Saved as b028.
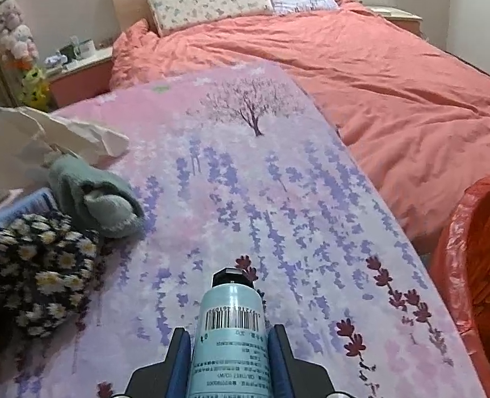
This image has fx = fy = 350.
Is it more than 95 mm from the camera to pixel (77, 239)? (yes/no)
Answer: yes
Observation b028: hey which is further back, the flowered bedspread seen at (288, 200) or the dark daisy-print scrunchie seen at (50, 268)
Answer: flowered bedspread
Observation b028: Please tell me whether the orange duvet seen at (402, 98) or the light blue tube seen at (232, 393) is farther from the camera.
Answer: orange duvet
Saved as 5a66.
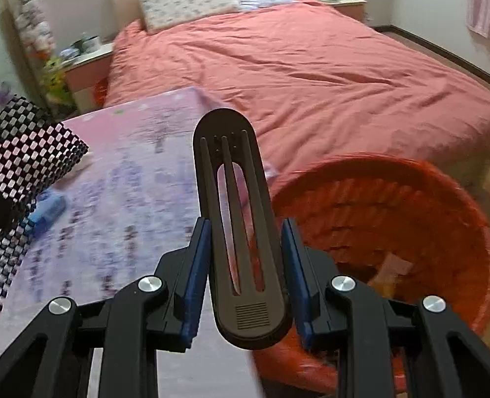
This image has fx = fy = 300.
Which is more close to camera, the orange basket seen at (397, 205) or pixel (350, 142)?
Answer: orange basket seen at (397, 205)
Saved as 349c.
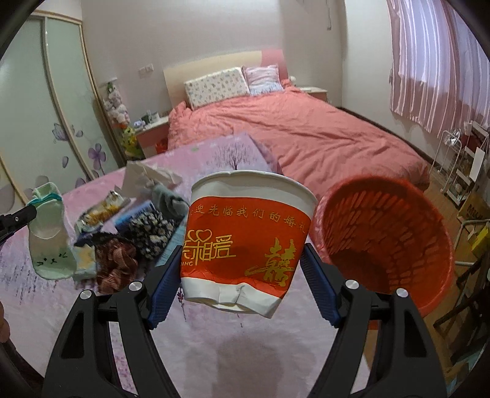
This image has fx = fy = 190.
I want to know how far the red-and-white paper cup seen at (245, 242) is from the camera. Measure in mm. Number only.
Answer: 92
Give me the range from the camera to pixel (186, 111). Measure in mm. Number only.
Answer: 1681
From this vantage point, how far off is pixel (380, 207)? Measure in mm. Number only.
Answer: 329
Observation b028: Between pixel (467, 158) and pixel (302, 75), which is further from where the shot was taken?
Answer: pixel (302, 75)
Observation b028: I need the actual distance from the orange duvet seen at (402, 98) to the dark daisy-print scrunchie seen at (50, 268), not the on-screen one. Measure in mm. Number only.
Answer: 1006
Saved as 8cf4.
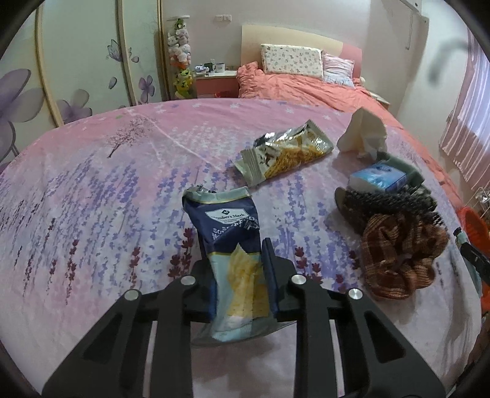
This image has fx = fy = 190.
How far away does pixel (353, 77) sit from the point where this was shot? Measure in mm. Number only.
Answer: 1653
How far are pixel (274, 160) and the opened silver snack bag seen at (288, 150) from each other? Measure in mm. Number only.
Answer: 24
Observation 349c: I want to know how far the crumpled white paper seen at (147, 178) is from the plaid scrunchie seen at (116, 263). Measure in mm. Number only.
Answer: 169
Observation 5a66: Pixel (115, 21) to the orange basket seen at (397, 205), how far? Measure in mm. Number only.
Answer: 2346
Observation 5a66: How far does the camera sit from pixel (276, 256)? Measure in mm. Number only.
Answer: 104
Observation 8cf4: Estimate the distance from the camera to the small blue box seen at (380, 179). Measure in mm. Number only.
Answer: 170
